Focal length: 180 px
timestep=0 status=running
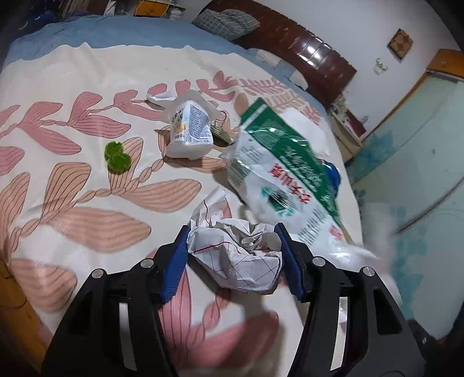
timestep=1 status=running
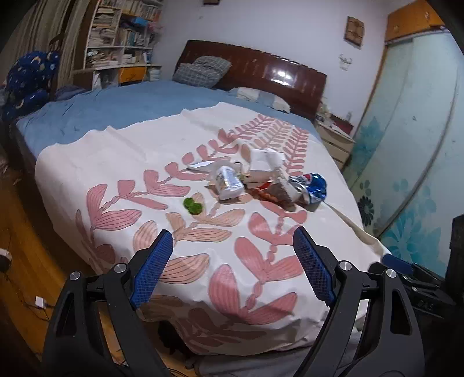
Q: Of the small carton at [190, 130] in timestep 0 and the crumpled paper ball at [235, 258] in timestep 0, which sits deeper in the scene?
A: small carton
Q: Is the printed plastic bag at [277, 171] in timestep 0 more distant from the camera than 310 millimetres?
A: nope
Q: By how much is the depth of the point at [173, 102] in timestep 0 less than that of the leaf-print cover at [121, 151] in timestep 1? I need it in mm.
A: 199
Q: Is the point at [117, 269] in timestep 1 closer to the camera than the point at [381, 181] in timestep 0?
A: yep
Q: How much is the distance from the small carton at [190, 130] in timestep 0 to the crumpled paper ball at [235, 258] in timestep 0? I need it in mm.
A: 133
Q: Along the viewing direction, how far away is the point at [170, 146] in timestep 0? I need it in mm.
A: 170
